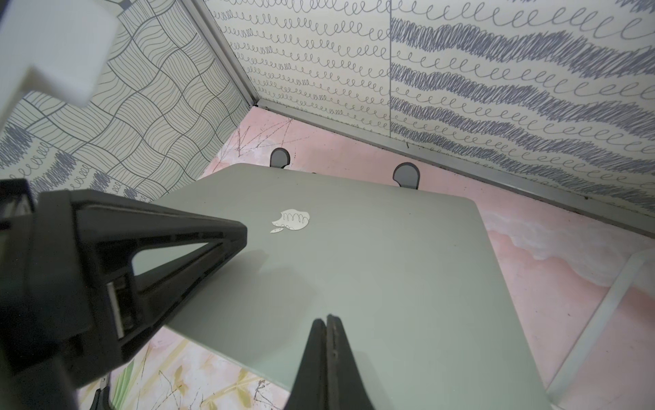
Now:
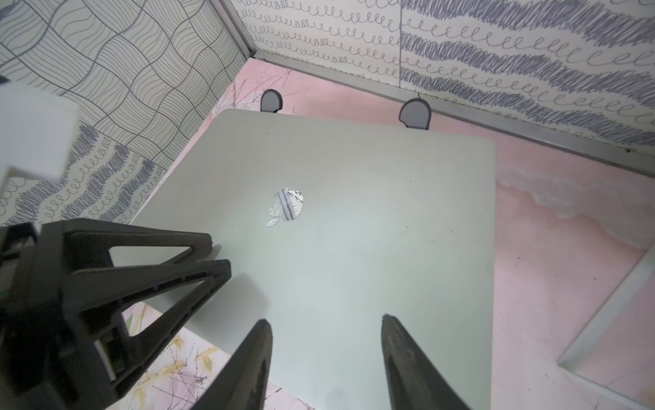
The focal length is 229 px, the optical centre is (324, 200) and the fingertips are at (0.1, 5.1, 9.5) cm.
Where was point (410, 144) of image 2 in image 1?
[404, 203]
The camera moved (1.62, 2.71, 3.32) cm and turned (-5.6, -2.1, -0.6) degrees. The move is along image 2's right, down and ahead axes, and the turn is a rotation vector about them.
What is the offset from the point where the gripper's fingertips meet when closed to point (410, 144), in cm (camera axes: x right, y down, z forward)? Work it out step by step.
In image 1: (404, 203)
Lens distortion: small, but non-square pixels can throw off triangulation
Depth ≈ 20.6 cm
Right of the camera ≈ 7.7 cm
Down from the camera ≈ -4.7 cm
Offset = (right, down, depth) - fingertips = (7.7, -4.7, 20.6) - (0.1, 5.1, 9.5) = (7.6, -9.8, 11.1) cm
Would the fingertips close on that exact spot? no
